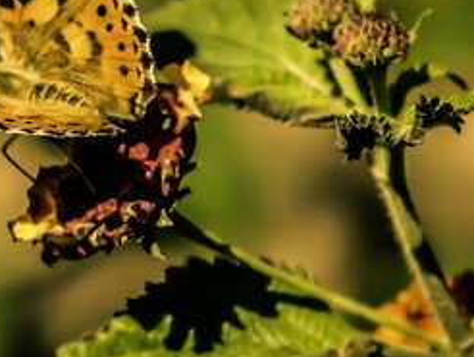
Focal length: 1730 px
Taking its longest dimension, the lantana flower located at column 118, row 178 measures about 1.0 in.
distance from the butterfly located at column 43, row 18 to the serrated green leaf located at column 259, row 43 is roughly 1.2 in
